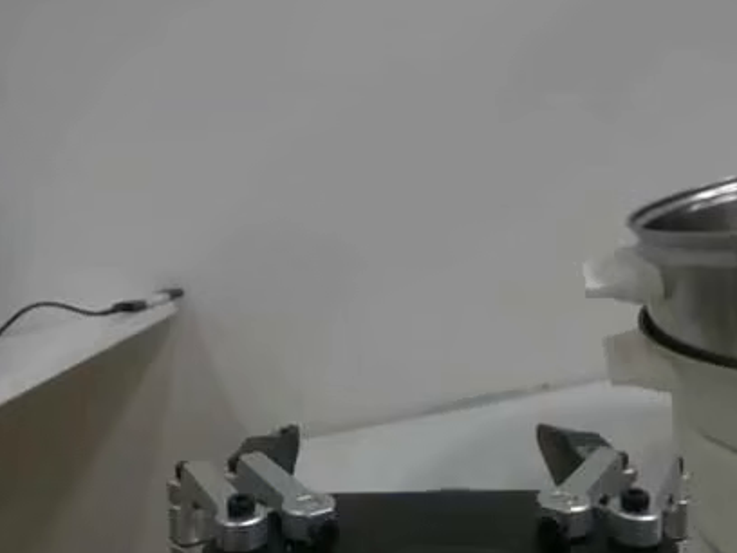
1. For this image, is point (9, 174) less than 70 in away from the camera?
yes
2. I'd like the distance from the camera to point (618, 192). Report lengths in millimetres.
661 mm or so.
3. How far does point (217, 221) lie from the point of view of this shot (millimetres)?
That's 721 mm.
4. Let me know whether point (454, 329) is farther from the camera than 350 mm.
yes
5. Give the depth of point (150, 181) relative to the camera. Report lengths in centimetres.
The depth is 72.3 cm.
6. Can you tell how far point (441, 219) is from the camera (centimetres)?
Around 69.0 cm.
